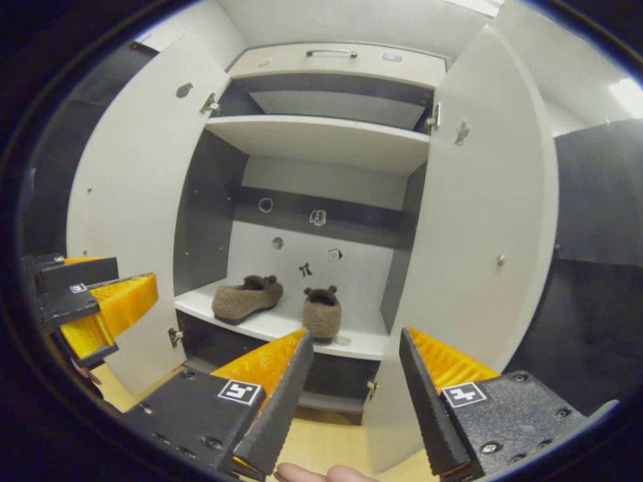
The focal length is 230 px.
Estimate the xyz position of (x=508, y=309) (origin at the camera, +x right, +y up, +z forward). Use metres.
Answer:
(0.121, -0.052, 0.105)

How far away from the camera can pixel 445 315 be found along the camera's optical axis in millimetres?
195

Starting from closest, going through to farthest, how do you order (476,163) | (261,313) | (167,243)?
(476,163), (167,243), (261,313)

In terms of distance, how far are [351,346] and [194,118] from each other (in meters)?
0.628

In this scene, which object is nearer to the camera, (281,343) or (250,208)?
(281,343)

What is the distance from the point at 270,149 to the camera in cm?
58.7

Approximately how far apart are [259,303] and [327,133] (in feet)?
1.417

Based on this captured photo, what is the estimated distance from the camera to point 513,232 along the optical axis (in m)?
0.117

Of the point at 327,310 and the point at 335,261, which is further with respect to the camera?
the point at 335,261

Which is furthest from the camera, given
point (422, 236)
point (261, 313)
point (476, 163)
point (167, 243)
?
point (261, 313)

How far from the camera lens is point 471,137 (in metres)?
0.193

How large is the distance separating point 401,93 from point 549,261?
531mm

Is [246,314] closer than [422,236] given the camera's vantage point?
No

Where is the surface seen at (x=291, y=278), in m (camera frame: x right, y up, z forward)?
(-0.092, -0.129, 0.676)

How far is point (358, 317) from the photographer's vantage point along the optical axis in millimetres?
559

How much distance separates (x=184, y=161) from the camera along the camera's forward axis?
39.5 cm

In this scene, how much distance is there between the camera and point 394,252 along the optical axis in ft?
1.973

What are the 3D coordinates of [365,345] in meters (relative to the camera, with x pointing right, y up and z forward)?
(0.081, -0.238, 0.405)

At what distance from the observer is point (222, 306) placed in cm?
39.3

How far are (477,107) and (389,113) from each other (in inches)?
16.61

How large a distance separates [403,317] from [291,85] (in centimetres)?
65.1

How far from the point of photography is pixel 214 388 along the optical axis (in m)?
0.067

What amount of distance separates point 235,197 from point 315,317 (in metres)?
0.496
